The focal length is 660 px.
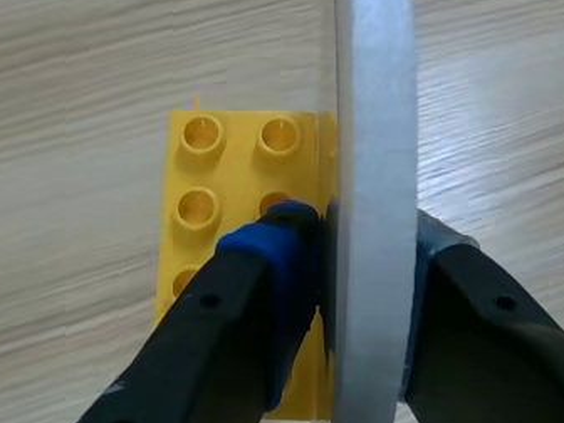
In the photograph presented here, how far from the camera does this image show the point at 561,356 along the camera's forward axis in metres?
0.095

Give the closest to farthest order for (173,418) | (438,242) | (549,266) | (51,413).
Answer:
1. (173,418)
2. (438,242)
3. (51,413)
4. (549,266)

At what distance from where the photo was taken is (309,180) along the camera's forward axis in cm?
18.0

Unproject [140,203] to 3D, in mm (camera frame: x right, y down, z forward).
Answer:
(-53, -3, 249)

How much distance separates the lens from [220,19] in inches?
11.58

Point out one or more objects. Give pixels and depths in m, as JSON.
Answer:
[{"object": "disc", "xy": [370, 126], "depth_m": 0.101}, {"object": "yellow brick", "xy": [220, 193], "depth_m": 0.183}]

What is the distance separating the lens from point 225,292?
0.116 metres

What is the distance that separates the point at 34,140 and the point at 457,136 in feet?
0.553

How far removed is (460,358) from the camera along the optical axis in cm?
11.7

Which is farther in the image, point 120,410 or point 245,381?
point 245,381

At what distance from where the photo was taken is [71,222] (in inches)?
9.64

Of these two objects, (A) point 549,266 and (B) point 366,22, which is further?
(A) point 549,266

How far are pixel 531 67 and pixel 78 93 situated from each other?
0.191m

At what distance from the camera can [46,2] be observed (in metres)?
0.301

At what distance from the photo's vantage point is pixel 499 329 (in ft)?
0.342

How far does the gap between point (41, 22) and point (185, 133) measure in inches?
5.83

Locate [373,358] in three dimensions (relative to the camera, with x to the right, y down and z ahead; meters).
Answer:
(0.015, 0.023, 0.105)

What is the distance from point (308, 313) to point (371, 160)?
5.6 cm
